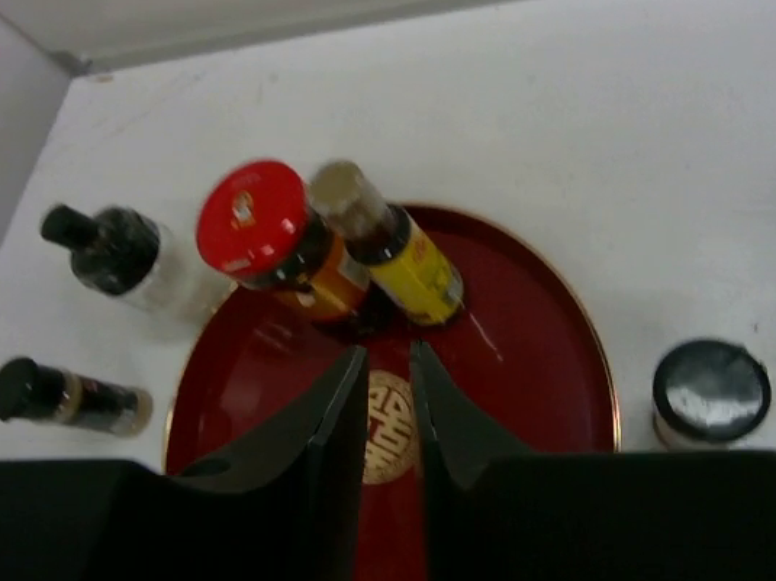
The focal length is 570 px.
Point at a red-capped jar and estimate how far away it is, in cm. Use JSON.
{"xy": [261, 235], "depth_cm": 28.1}
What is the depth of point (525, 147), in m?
0.408
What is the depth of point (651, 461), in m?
0.034
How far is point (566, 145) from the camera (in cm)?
39.6
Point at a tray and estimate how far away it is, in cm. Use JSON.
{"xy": [522, 351], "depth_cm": 35.1}
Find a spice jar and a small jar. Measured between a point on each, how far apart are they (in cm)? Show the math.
Spice jar: at (380, 233), depth ≈ 27.5 cm
Small jar: at (29, 390), depth ≈ 35.6 cm
Difference in the image plane ≈ 24.3 cm
Depth difference = 35.6 − 27.5 = 8.1 cm
Straight-line distance = √(difference in the image plane² + depth difference²) = √(24.3² + 8.1²) = 25.6 cm
